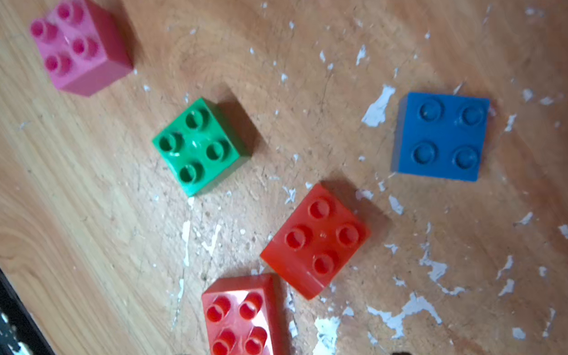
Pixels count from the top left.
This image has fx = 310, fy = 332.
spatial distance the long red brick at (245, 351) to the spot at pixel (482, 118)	138 millimeters
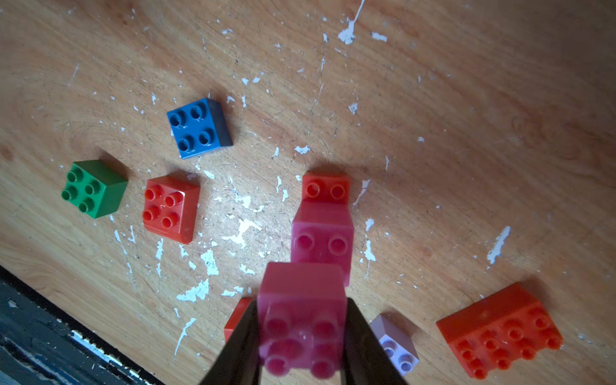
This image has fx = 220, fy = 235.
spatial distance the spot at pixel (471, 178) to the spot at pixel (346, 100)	100 millimeters
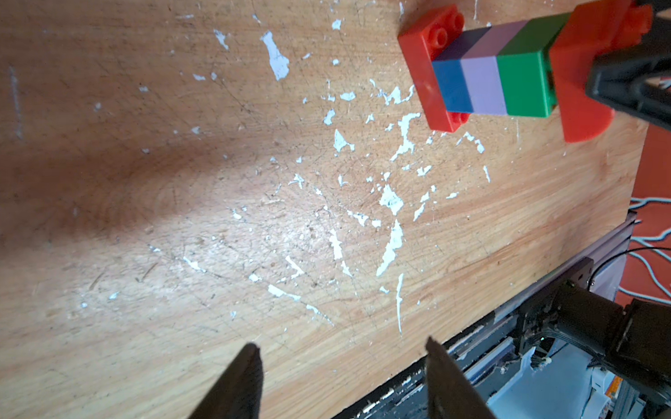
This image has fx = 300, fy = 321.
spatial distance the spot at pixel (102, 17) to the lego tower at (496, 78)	166 millimeters
